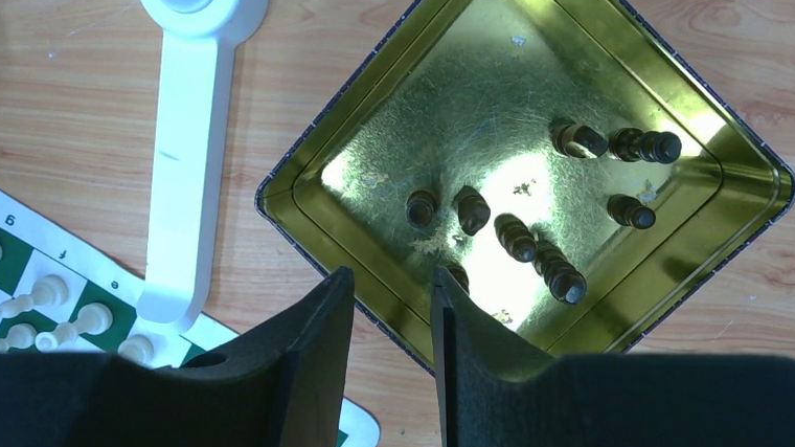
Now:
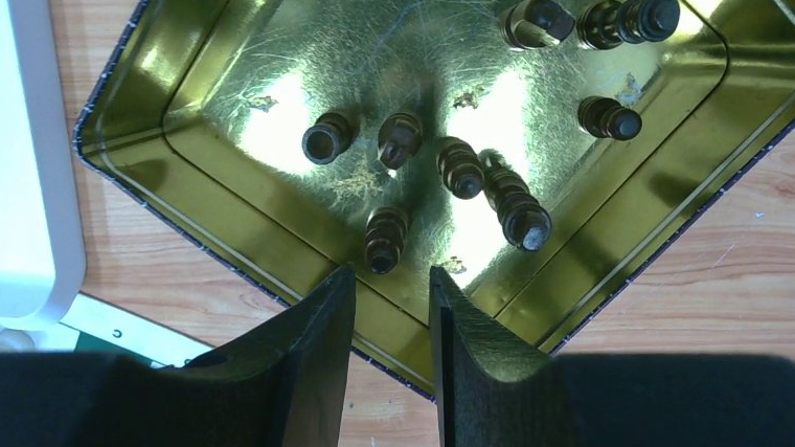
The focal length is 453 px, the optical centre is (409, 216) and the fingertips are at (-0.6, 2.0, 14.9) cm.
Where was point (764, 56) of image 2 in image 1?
[746, 176]
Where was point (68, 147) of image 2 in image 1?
[219, 196]
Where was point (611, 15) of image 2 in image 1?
[634, 139]
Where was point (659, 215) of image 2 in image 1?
[668, 288]
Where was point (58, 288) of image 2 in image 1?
[193, 303]
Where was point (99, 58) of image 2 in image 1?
[255, 136]
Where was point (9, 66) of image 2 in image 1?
[202, 138]
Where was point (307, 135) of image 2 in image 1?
[410, 205]
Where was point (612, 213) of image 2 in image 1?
[631, 284]
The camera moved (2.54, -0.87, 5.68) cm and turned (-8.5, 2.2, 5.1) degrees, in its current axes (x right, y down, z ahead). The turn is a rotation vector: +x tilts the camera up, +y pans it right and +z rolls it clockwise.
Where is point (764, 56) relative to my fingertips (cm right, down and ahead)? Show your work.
In image 1: (746, 176)
Lens distortion: small
Without the rotation = (746, 176) rotated by (8.5, -2.2, -5.1) degrees = (721, 80)
Shift in x = 721 − 764 = -43 px
Pixels from centre = 721 − 409 = 312 px
Depth = (focal length × move right − pixels from centre × move ahead) / shift = (453 × 2.54 − 312 × 5.68) / (-43) = (1150.62 − 1772.16) / (-43) = -621.54 / (-43) = 14.5 cm
Right of the camera ≈ 11.6 cm
Down from the camera ≈ -5.2 cm
From the fingertips = (right, down, depth) − fingertips = (11.6, -5.2, 14.5) − (-0.6, 2.0, 14.9) = (12.2, -7.2, -0.4) cm
Would closing now pinch that exact spot? no
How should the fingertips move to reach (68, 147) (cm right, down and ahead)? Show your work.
In image 1: (219, 196)
Lens distortion: small
Without the rotation = (219, 196) rotated by (8.5, -2.2, -5.1) degrees = (191, 145)
Shift in x = 191 − 68 = 123 px
Pixels from centre = 191 − 409 = -218 px
Depth = (focal length × move right − pixels from centre × move ahead) / shift = (453 × 2.54 − (-218) × 5.68) / 123 = (1150.62 − (-1238.24)) / 123 = 2388.86 / 123 = 19.4 cm
Right of the camera ≈ -14.8 cm
Down from the camera ≈ -3.0 cm
From the fingertips = (right, down, depth) − fingertips = (-14.8, -3.0, 19.4) − (-0.6, 2.0, 14.9) = (-14.2, -5.0, 4.5) cm
Would closing now pinch that exact spot? no
